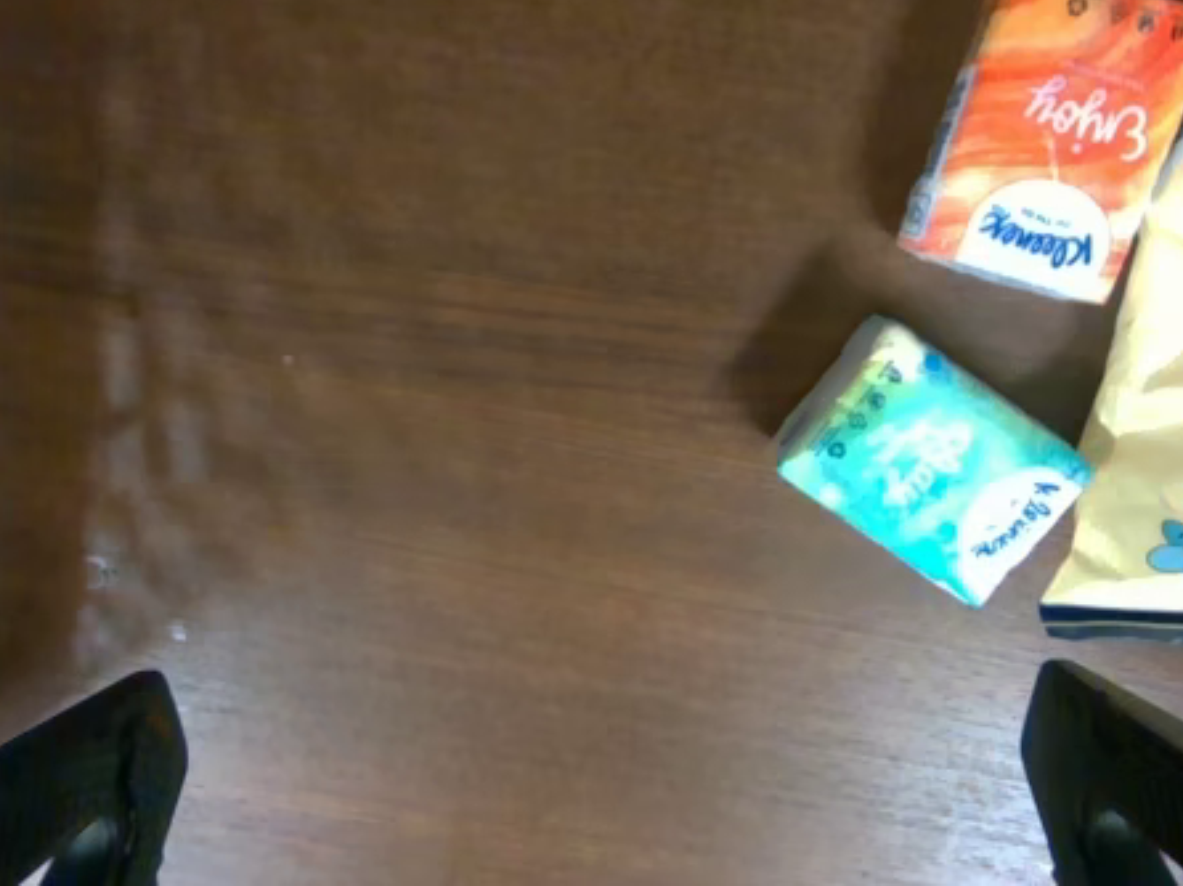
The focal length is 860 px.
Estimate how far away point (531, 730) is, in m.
0.300
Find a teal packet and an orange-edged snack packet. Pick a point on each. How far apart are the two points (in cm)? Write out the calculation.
Teal packet: at (911, 449), depth ≈ 23.7 cm
Orange-edged snack packet: at (1075, 80), depth ≈ 21.1 cm
Difference across the image ≈ 9.8 cm
Depth difference = 23.7 - 21.1 = 2.6 cm
Straight-line distance = √(difference across the image² + depth difference²) = √(9.8² + 2.6²) = 10.1 cm
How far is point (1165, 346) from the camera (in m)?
0.232
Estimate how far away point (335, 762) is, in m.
0.309
